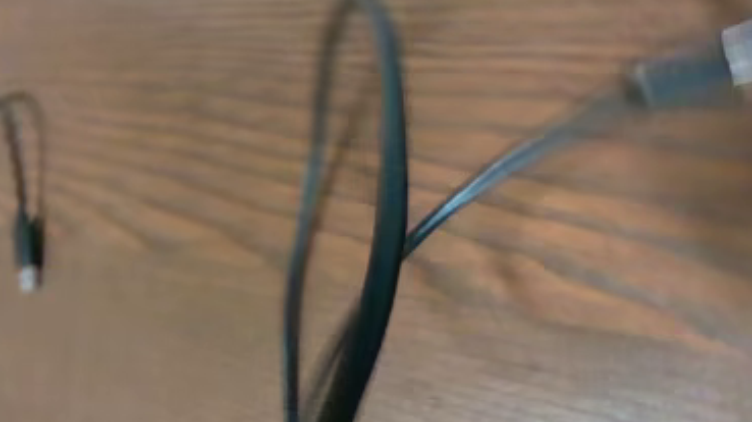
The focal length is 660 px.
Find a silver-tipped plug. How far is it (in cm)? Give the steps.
Location: (750, 56)
Edge pixels: (707, 42), (725, 99)
Size in the image = √((725 - 707)² + (99 - 42)²) = 60 px
True size ≈ 1.9 cm
Depth = focal length · true size / size in the image = 660 · 1.9 / 60 = 20.9 cm
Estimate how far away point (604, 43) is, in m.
0.217
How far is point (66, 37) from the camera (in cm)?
38.9
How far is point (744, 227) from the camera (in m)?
0.189
